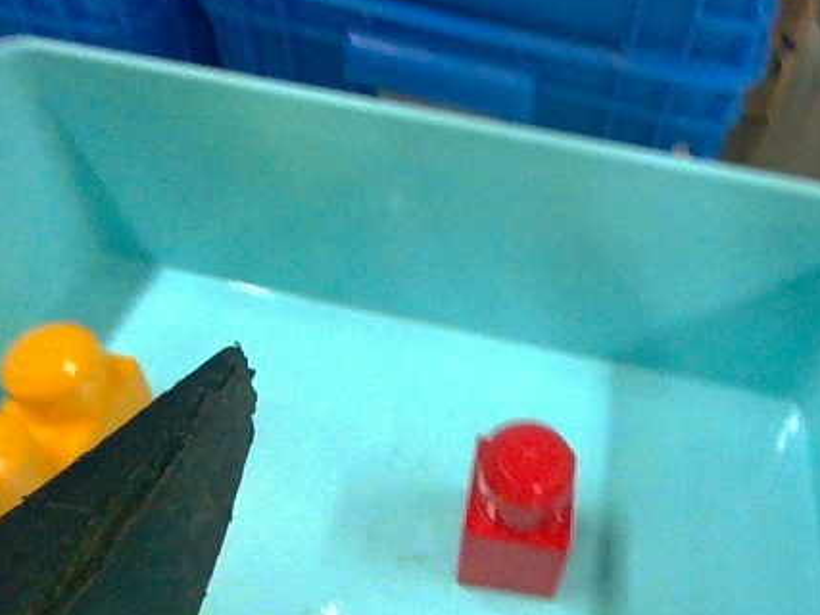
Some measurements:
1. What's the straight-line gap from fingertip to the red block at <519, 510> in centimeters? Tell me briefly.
Something like 11.8 cm.
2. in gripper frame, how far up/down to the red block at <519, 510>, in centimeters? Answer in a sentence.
It's 10.2 cm down in the gripper's frame.
